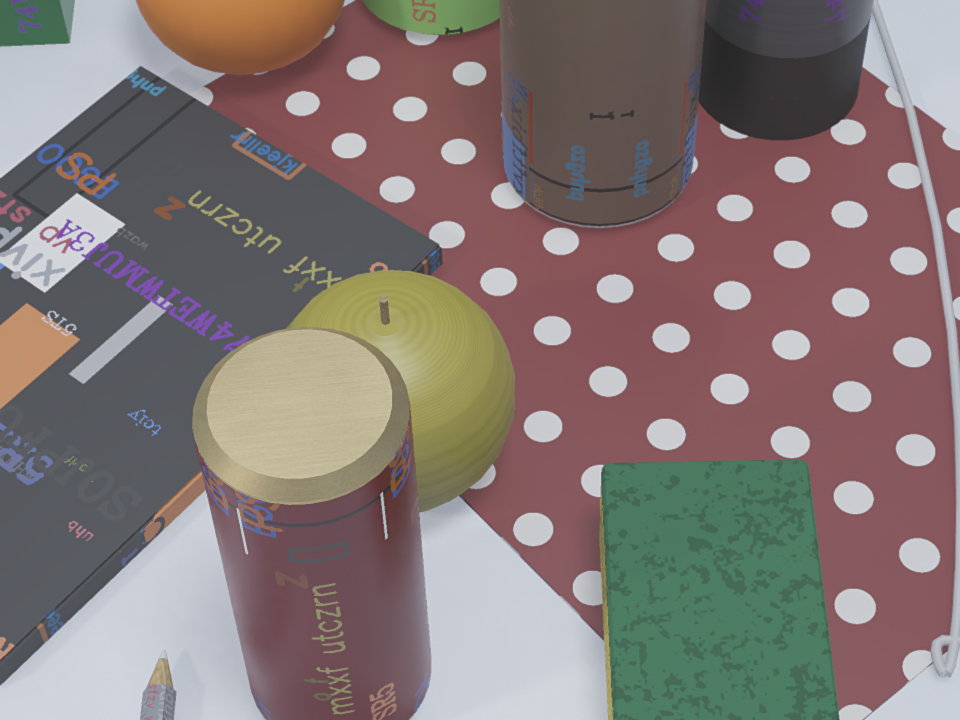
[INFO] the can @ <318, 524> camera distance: 19.9 in
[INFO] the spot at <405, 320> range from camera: 23.9 in
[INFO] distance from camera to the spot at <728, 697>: 22.4 in
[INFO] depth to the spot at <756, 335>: 27.1 in
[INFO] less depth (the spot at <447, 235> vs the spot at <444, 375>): The spot at <444, 375>
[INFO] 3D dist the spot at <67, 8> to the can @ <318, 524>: 13.4 in
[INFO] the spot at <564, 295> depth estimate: 27.6 in
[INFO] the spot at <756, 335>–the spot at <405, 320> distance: 5.4 in
